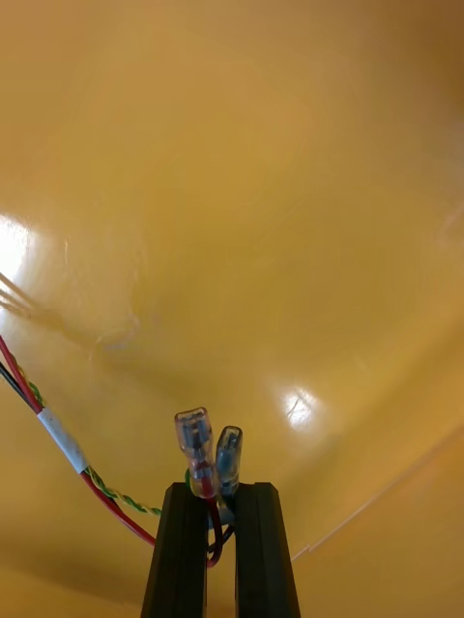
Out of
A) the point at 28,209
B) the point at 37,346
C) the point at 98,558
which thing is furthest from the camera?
the point at 98,558

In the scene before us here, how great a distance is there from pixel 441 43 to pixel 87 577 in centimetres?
27.1

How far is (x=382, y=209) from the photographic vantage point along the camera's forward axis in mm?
119

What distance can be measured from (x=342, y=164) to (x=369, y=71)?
24 millimetres

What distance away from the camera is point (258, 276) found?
0.13 meters

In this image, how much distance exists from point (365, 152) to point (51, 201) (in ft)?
0.31

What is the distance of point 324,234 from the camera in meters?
0.12

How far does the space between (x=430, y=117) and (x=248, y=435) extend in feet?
0.42

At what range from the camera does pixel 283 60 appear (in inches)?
3.97

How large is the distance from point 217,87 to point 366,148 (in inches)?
1.82

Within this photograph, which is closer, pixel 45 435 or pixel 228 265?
pixel 228 265

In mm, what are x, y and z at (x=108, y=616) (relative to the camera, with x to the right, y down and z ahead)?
(-64, 173, 211)

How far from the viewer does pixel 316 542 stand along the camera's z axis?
191mm

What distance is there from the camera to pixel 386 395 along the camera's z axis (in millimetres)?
152

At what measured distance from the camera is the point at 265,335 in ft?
0.45

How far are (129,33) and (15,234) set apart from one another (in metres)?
0.07

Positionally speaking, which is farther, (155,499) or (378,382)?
(155,499)

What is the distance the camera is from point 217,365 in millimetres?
143

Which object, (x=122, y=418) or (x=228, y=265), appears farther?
(x=122, y=418)

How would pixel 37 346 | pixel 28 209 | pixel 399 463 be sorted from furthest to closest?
pixel 399 463 → pixel 37 346 → pixel 28 209

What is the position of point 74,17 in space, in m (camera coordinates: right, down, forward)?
(-0.038, -0.073, 0.095)

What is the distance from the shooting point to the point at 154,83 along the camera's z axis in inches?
4.02

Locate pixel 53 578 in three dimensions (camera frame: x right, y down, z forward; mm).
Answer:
(-91, 144, 201)
